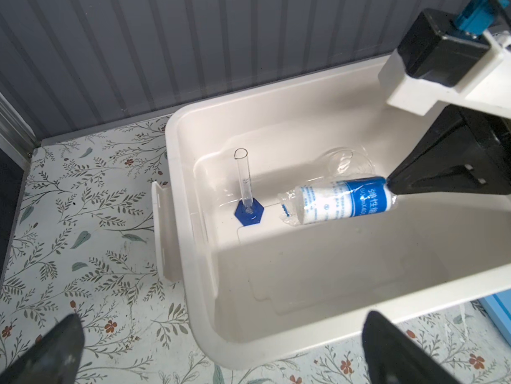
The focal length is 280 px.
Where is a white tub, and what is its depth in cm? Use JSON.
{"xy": [284, 288], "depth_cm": 35.6}
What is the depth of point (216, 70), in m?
0.572
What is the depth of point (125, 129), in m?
0.555
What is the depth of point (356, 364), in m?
0.308
